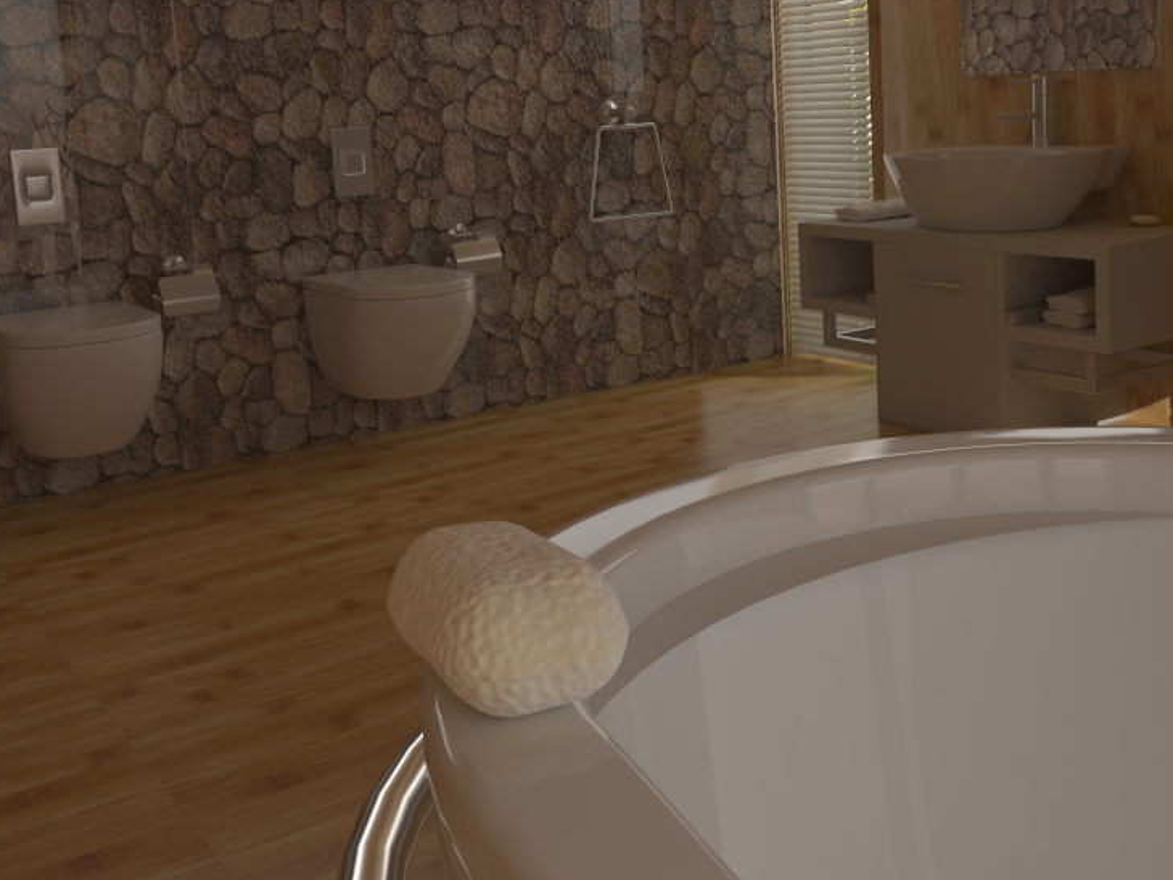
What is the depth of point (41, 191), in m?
3.730
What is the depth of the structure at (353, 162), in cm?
421.5
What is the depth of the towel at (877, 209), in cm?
436.5
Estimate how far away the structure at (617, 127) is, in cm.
467.2
